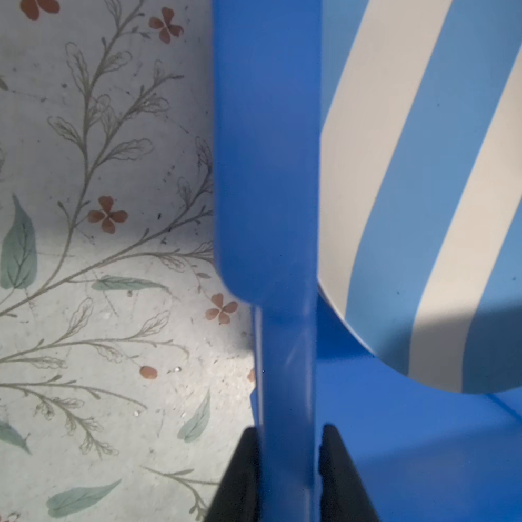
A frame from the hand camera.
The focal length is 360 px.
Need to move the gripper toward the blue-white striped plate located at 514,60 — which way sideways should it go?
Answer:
right
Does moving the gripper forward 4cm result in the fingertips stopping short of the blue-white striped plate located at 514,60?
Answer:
yes
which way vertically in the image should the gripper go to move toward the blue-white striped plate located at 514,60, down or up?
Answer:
up
